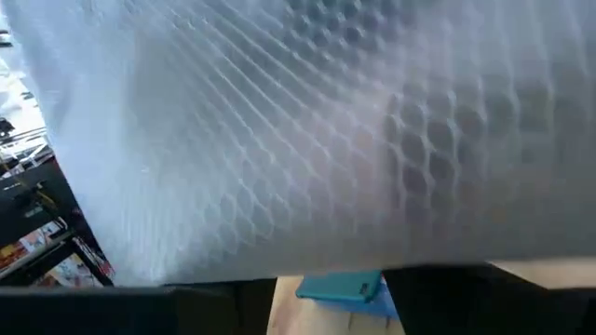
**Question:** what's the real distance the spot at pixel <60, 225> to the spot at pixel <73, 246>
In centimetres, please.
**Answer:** 20 centimeters

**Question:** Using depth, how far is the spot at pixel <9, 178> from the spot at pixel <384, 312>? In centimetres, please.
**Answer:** 316 centimeters

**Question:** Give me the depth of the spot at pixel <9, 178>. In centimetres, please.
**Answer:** 238 centimeters

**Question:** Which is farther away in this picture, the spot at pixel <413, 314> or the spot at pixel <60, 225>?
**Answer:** the spot at pixel <60, 225>

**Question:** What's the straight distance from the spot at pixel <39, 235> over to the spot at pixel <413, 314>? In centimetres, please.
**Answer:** 319 centimeters

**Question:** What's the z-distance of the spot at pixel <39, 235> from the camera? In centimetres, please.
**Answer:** 240 centimeters

